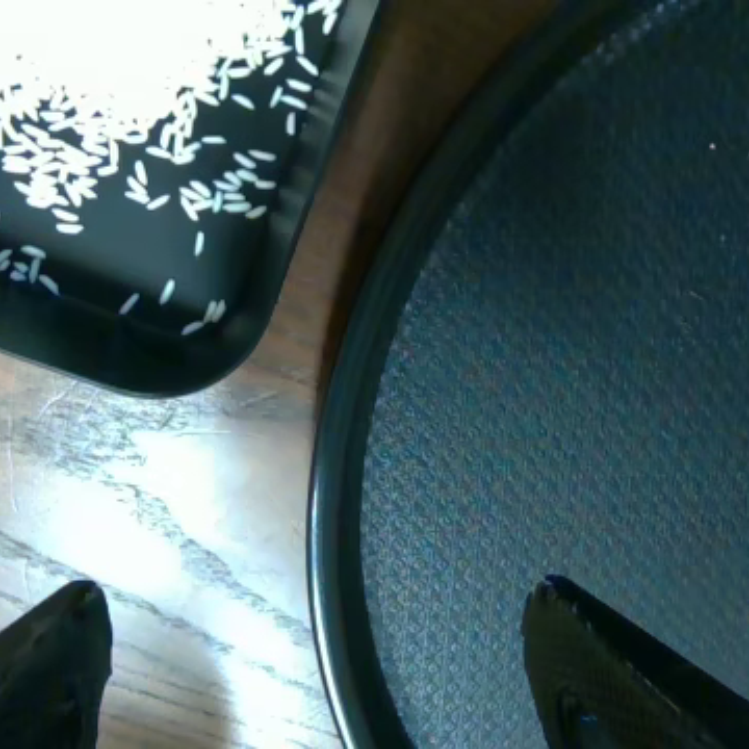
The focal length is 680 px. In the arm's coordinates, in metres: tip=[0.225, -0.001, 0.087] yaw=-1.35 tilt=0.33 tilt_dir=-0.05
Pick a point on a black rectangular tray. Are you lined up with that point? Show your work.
Black rectangular tray: at (148, 356)
Where the gripper would land: (281, 443)
Offset right in the picture ≈ -0.035 m
Offset up in the picture ≈ 0.026 m
Picture right, in the arm's axes = (cos(yaw), sin(yaw)) = (cos(-1.35), sin(-1.35)) = (0.219, -0.976)
Picture up, in the arm's axes = (-sin(yaw), cos(yaw)) = (0.976, 0.219)
Move = offset right × picture right + offset up × picture up = -0.035 × (0.219, -0.976) + 0.026 × (0.976, 0.219) = (0.018, 0.040) m
Target = tip + move = (0.225, -0.001) + (0.018, 0.040) = (0.243, 0.039) m
Length of the move = √(0.018² + 0.040²) = 0.044 m
Lined up (within 0.02 m)? 0.044 ≥ 0.02, so no
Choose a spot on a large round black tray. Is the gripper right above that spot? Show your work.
Large round black tray: at (648, 313)
Where the gripper would land: (281, 443)
Offset right in the picture ≈ 0.104 m
Offset up in the picture ≈ 0.039 m
Picture right, in the arm's axes = (cos(yaw), sin(yaw)) = (cos(-1.35), sin(-1.35)) = (0.219, -0.976)
Picture up, in the arm's axes = (-sin(yaw), cos(yaw)) = (0.976, 0.219)
Move = offset right × picture right + offset up × picture up = 0.104 × (0.219, -0.976) + 0.039 × (0.976, 0.219) = (0.061, -0.093) m
Target = tip + move = (0.225, -0.001) + (0.061, -0.093) = (0.286, -0.094) m
Length of the move = √(0.061² + (-0.093)²) = 0.111 m
Lined up (within 0.02 m)? 0.111 ≥ 0.02, so no
